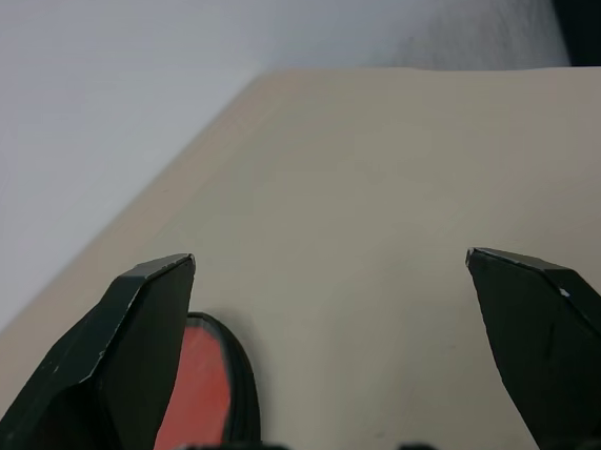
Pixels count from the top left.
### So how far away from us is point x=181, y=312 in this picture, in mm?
Maybe 93 mm.

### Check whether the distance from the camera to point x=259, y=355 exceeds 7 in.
Yes.

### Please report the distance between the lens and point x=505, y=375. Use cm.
8.9 cm from the camera.

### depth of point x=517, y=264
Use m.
Around 0.085 m.

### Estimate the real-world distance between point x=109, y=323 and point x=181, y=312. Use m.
They're about 0.029 m apart.

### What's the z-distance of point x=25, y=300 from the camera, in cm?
61.5 cm.

